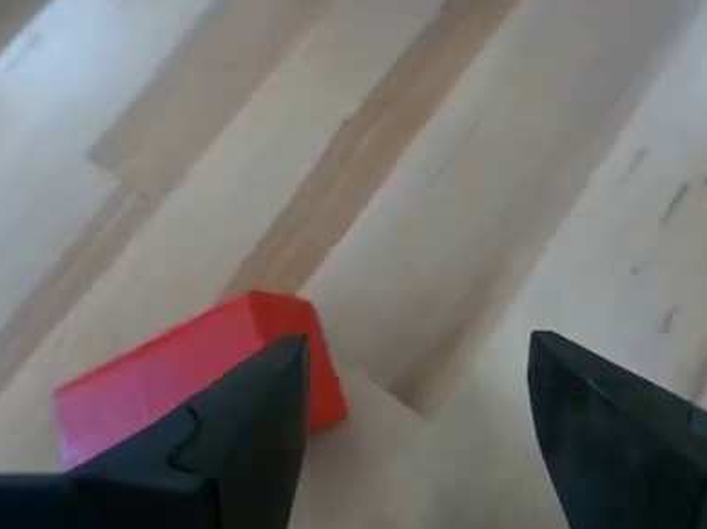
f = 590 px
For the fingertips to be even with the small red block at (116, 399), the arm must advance 0.9 cm.
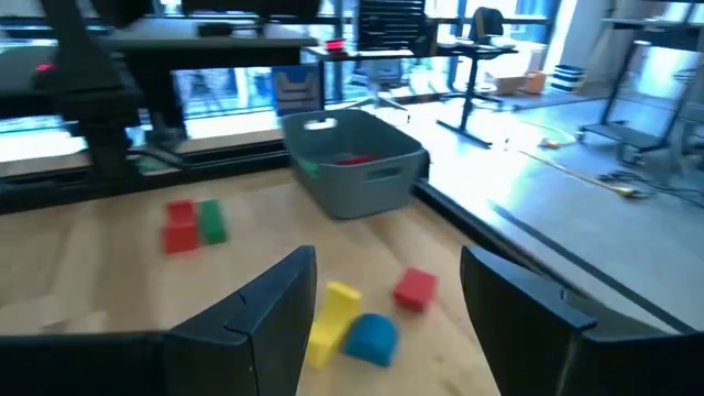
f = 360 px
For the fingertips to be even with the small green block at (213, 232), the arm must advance 25.1 cm.
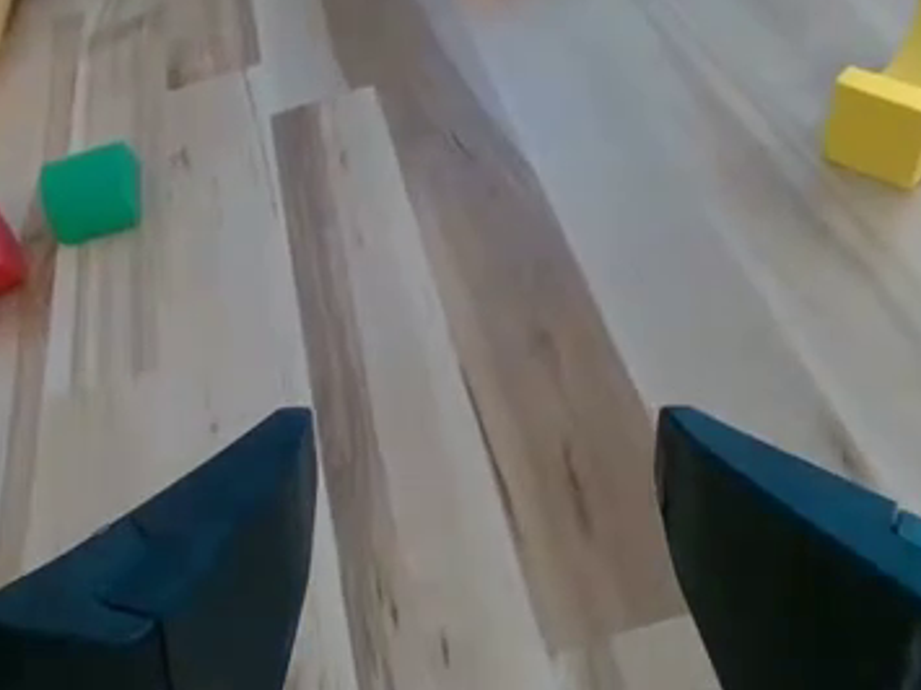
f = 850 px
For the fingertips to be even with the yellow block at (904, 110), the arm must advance 14.3 cm.
